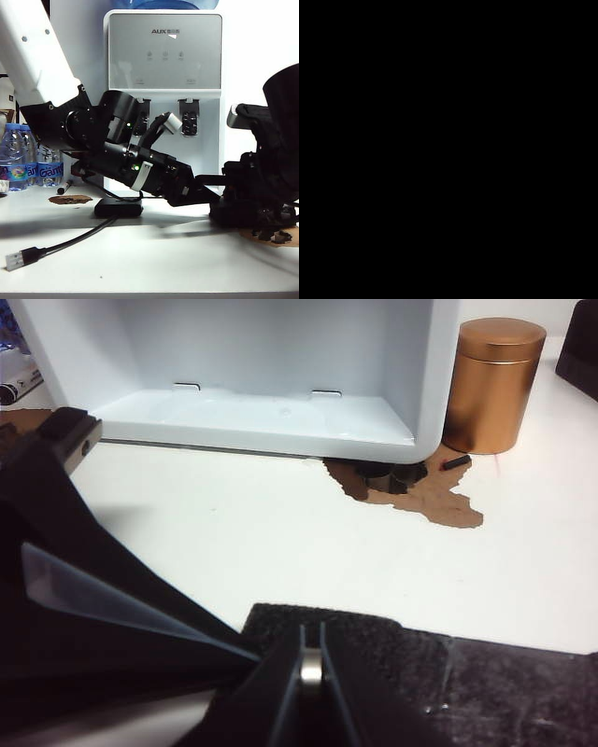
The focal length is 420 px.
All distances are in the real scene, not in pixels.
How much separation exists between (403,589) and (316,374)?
0.509 feet

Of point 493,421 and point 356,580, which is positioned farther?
point 493,421

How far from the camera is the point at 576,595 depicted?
173 millimetres

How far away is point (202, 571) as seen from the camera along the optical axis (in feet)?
0.646

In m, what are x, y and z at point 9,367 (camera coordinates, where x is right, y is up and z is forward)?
(-0.302, 0.159, 0.435)

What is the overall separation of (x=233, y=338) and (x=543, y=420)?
20.5 centimetres

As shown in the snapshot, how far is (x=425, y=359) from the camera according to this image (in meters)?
0.201

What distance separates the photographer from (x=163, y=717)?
0.146 meters

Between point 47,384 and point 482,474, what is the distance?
27.1 cm

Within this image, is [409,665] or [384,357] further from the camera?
[384,357]

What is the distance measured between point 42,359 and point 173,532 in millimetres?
143

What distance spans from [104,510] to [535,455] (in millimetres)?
248

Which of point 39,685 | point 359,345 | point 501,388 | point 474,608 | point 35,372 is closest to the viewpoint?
point 39,685

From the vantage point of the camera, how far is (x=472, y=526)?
0.207 metres

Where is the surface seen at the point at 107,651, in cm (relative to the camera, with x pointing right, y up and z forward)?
(-4.3, -2.9, 9.4)

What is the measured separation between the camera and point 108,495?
24.8cm

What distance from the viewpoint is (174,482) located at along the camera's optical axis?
0.253 meters

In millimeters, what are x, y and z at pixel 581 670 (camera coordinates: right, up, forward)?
(78, -42, 120)

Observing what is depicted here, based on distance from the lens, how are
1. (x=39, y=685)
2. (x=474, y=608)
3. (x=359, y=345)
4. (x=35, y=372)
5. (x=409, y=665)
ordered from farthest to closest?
(x=35, y=372) → (x=359, y=345) → (x=474, y=608) → (x=409, y=665) → (x=39, y=685)

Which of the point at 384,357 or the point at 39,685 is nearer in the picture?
the point at 39,685

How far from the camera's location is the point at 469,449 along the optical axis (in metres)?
0.250

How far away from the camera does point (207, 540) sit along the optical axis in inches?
8.39
